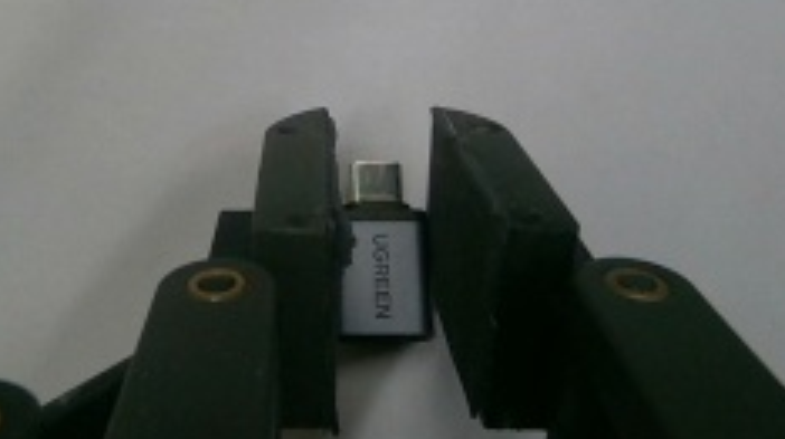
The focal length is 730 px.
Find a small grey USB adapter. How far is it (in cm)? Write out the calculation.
Location: (387, 313)
Opposite edges: (385, 162), (385, 336)
Size in pixels = 336 - 162 = 174 px
Real size ≈ 2.3 cm
Distance from the camera = focal length · real size / size in pixels = 730 · 2.3 / 174 = 9.6 cm
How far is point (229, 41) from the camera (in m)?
0.12
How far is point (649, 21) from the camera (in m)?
0.13
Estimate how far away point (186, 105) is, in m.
0.12
